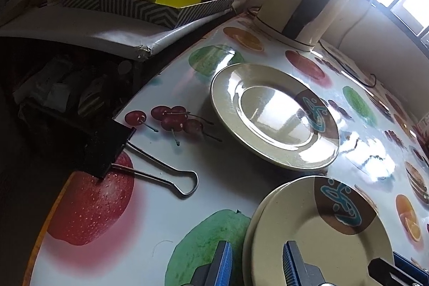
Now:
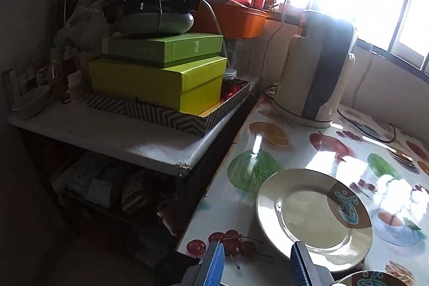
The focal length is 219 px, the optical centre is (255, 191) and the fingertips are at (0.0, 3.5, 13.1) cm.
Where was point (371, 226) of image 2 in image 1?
[338, 139]
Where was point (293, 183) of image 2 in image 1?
[258, 77]
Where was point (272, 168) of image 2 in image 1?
[238, 61]
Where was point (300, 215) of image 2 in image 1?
[260, 106]
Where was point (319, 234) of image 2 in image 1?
[279, 129]
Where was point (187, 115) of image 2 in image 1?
[161, 5]
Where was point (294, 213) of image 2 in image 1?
[254, 103]
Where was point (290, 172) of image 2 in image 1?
[256, 67]
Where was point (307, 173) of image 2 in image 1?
[275, 72]
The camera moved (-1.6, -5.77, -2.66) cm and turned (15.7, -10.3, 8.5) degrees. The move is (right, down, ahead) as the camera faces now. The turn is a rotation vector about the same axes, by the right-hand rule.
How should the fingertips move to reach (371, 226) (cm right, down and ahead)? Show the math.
Match in image 1: (338, 139)
Lens distortion: too large to triangulate
Estimated depth ≈ 24.5 cm
Right of the camera ≈ 14.6 cm
Down from the camera ≈ 4.3 cm
Offset = (right, down, depth) - fingertips = (14.6, 4.3, 24.5) - (0.0, 3.5, 13.1) = (14.6, 0.8, 11.4) cm
Between the fingers? no
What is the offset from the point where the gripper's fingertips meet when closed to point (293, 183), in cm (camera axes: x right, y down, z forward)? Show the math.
Match in image 1: (258, 77)
Lens distortion: too large to triangulate
Estimated depth ≈ 28.1 cm
Right of the camera = (x - centre x) * depth / focal length = (293 - 255) * 28.1 / 219 = 4.9 cm
Down from the camera = (y - centre y) * depth / focal length = (183 - 191) * 28.1 / 219 = -1.0 cm
Offset = (right, down, depth) - fingertips = (4.9, -1.0, 28.1) - (0.0, 3.5, 13.1) = (4.9, -4.5, 15.0) cm
Between the fingers? no
